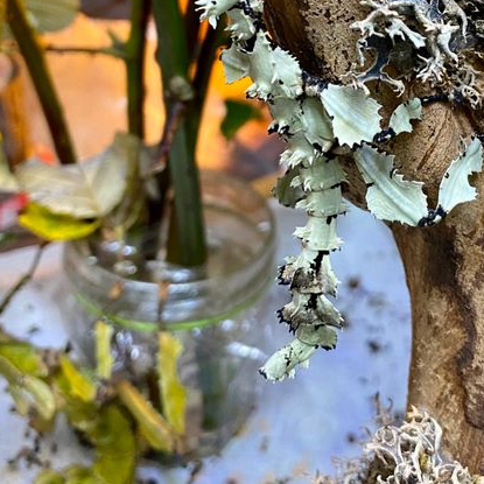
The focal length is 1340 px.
distance camera the spot at pixel (x=316, y=258)
In metres, please. A rough figure will do. Answer: 0.39 m
Range to the yellowing leaf at (x=83, y=181)? In metres, please. A rough figure will do. Answer: 0.53 m
Distance from camera to the glass jar rim at (x=181, y=289): does it exceed 0.4 m? Write 1 for yes and 0 for no. Answer: 1
What's the distance to the spot at pixel (x=436, y=362) from the camera position? In metres, please. A rough figure will do. Answer: 0.42 m
